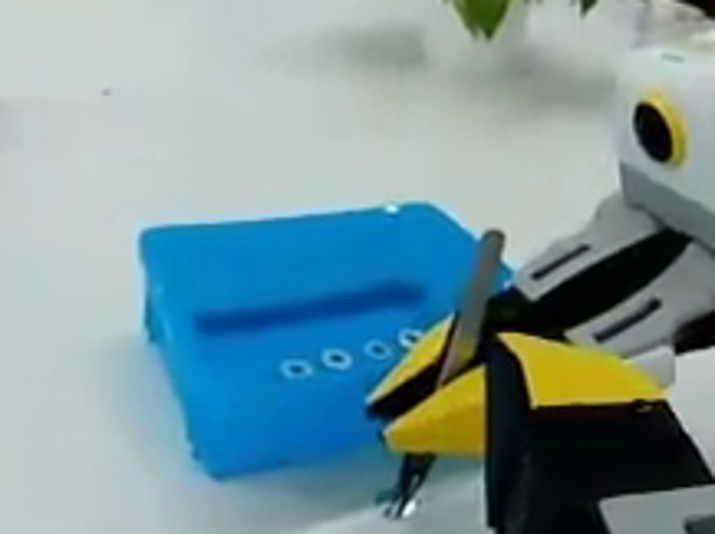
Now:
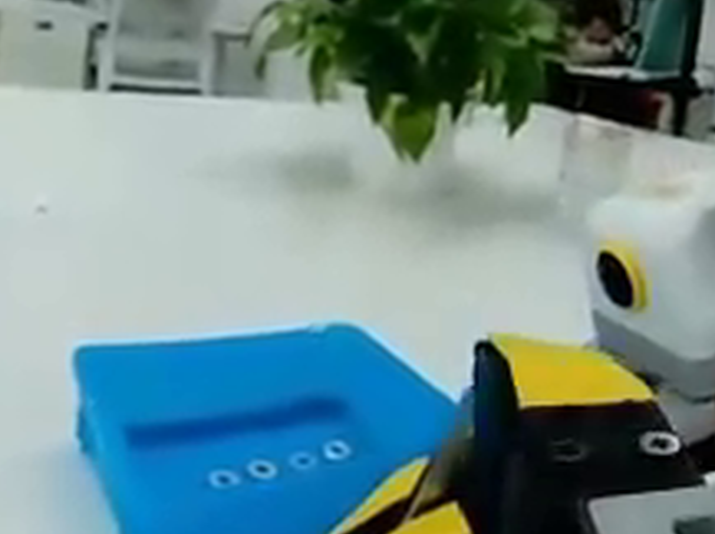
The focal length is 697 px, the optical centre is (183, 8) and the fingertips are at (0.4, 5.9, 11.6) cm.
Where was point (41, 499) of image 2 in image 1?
[109, 388]
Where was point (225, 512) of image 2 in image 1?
[297, 405]
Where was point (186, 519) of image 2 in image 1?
[256, 413]
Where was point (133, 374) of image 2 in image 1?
[203, 258]
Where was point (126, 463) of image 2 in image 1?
[195, 354]
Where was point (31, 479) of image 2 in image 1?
[99, 368]
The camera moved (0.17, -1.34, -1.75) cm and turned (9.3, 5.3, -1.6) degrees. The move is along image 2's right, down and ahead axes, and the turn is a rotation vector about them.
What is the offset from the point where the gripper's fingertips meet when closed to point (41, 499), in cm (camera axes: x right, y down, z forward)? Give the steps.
Match in image 1: (109, 388)
Lens distortion: too large to triangulate
Depth by eye ≈ 25.1 cm
Right of the camera ≈ -6.4 cm
Down from the camera ≈ 22.0 cm
Offset = (right, down, depth) - fingertips = (-6.4, 22.0, 25.1) - (0.4, 5.9, 11.6) = (-6.8, 16.1, 13.5) cm
Between the fingers? no
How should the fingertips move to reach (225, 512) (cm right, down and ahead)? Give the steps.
Match in image 1: (297, 405)
Lens distortion: too large to triangulate
Depth by eye ≈ 21.2 cm
Right of the camera ≈ 1.6 cm
Down from the camera ≈ 19.0 cm
Offset = (right, down, depth) - fingertips = (1.6, 19.0, 21.2) - (0.4, 5.9, 11.6) = (1.2, 13.1, 9.6) cm
Between the fingers? no
